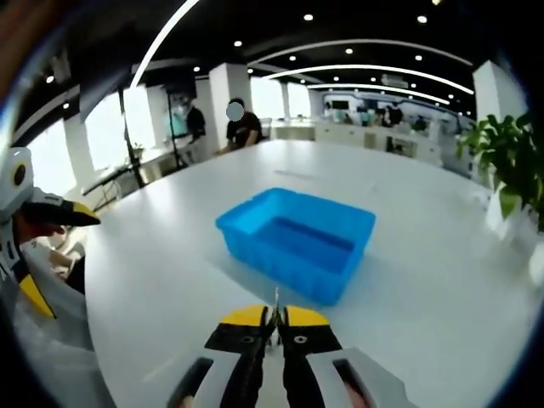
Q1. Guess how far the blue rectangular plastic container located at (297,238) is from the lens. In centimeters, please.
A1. 25.5 centimeters

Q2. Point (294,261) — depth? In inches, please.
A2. 6.2 inches

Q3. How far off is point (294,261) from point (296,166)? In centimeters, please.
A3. 46.2 centimeters

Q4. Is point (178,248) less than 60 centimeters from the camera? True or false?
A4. true

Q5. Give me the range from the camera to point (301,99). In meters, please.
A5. 4.947 meters

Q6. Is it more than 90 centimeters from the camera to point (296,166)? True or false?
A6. false

